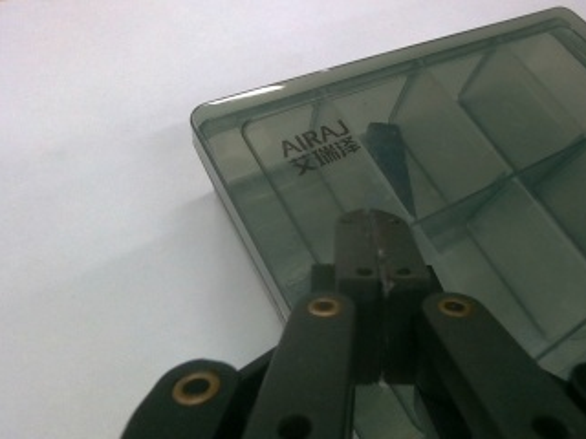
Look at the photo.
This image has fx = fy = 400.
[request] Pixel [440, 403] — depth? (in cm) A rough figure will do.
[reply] 6 centimetres
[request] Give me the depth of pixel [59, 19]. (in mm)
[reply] 209 millimetres
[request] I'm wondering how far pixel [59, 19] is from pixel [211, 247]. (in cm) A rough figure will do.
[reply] 15 centimetres
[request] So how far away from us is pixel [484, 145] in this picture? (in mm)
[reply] 149 millimetres
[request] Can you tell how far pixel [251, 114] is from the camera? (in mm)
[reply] 136 millimetres
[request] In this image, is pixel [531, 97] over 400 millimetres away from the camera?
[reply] nope
